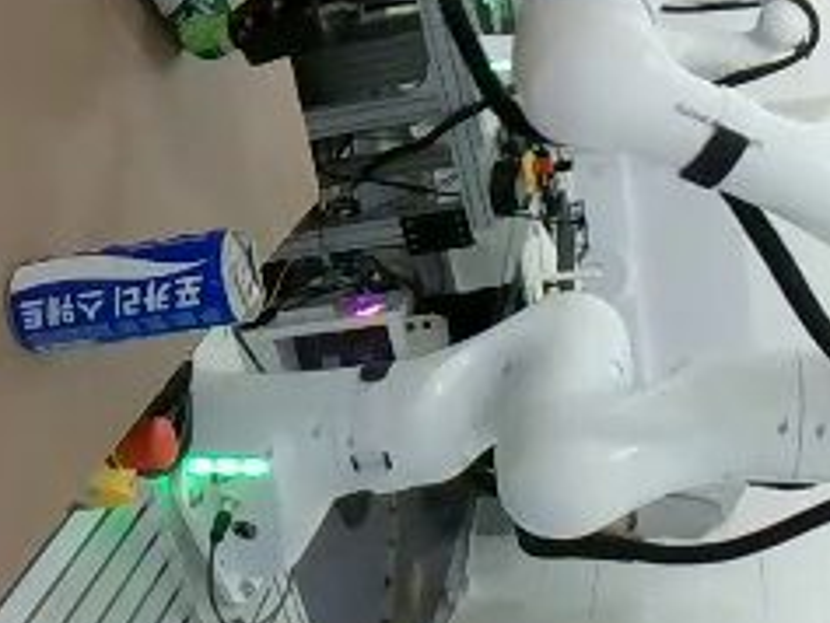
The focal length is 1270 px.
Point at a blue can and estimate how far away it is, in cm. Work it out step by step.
Location: (169, 285)
Opposite edges: (127, 248), (142, 337)
Size in the image = sqrt((142 - 127)^2 + (337 - 248)^2) = 90 px
Real size: about 5.0 cm
Depth = focal length * real size / size in the image = 1270 * 5.0 / 90 = 70.6 cm
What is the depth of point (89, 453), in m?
0.84
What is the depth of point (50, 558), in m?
0.97
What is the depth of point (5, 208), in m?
0.74
